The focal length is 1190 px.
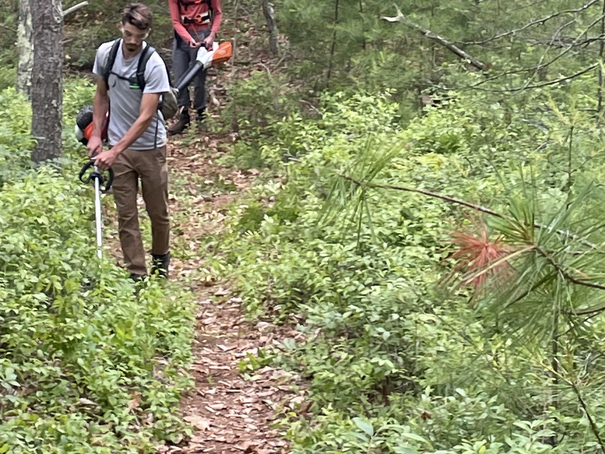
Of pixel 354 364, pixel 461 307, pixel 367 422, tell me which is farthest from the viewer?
pixel 354 364

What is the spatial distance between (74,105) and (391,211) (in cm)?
751

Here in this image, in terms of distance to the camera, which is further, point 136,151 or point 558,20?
point 558,20

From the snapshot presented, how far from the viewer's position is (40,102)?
1244cm

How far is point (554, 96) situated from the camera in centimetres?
1262

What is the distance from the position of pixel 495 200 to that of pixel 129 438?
189 inches

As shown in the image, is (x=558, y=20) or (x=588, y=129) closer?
(x=588, y=129)

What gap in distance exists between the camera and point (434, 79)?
16204 mm

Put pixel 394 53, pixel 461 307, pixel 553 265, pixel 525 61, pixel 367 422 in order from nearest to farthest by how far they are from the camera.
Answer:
pixel 553 265 < pixel 367 422 < pixel 461 307 < pixel 525 61 < pixel 394 53

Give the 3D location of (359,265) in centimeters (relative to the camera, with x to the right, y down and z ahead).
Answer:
(49, 34, 1047)

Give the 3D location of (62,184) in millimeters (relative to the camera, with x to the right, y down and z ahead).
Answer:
(-2196, -387, 10840)

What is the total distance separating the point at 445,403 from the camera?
719cm

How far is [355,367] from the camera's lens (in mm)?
8417

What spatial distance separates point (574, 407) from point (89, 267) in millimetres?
4274

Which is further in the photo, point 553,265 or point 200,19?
point 200,19

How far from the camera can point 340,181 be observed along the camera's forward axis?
314cm

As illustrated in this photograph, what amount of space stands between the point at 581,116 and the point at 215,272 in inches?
164

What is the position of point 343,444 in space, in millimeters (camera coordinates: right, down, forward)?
(239, 1263, 6902)

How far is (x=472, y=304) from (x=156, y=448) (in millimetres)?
5114

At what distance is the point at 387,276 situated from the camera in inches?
393

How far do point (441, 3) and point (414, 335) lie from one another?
7.88 metres

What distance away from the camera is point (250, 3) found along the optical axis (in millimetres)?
22345

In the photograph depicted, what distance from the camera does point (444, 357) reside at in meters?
7.86
